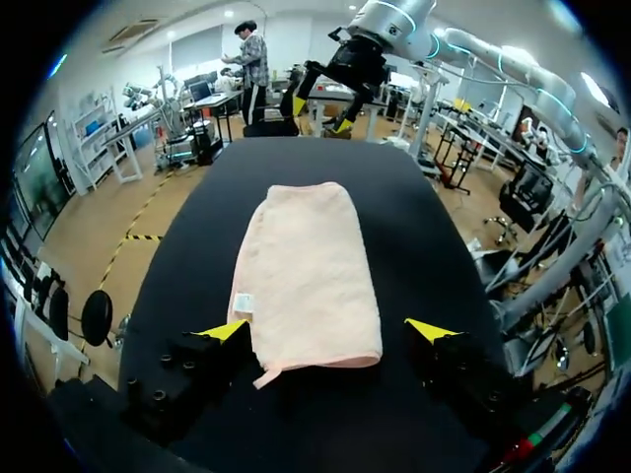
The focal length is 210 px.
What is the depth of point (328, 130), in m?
1.97
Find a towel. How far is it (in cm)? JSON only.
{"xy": [303, 291], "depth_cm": 27.0}
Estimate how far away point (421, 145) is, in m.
2.07
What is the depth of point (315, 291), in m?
0.27
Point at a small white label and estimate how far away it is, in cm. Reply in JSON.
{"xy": [244, 301], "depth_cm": 26.7}
